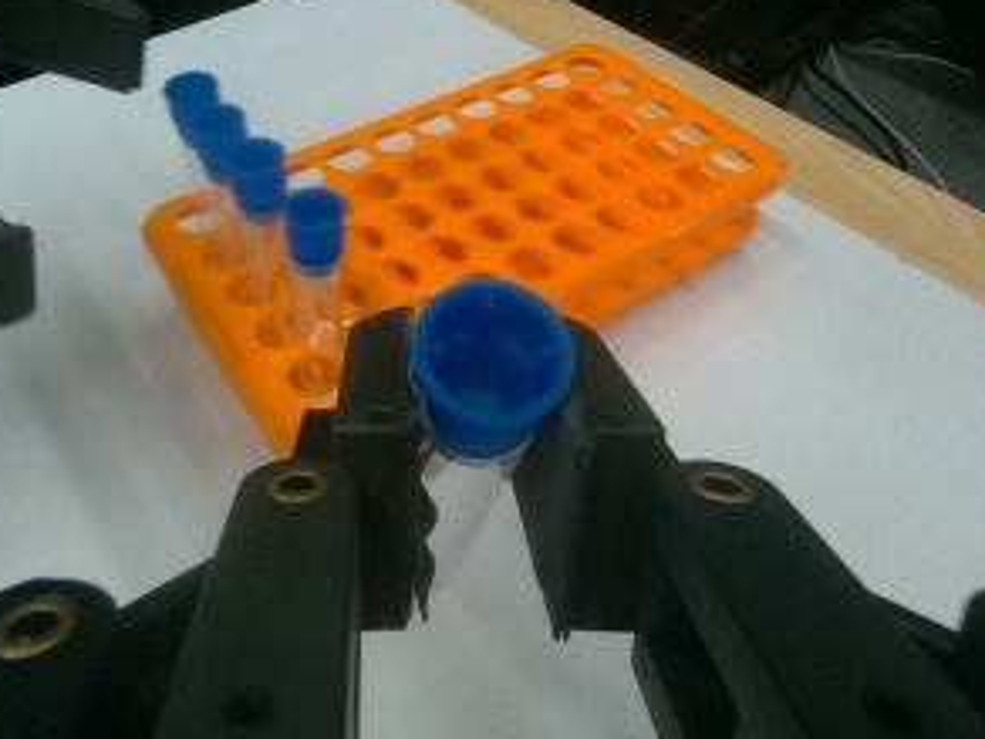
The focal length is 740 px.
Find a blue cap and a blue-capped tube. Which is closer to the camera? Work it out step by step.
Blue cap: pixel (490, 372), depth ~ 9.3 cm
Blue-capped tube: pixel (318, 210), depth ~ 18.7 cm
Comparison: 9.3 < 18.7
Closer to the camera: blue cap
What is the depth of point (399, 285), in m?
0.267
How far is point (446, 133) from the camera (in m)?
0.317
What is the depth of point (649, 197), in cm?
29.7
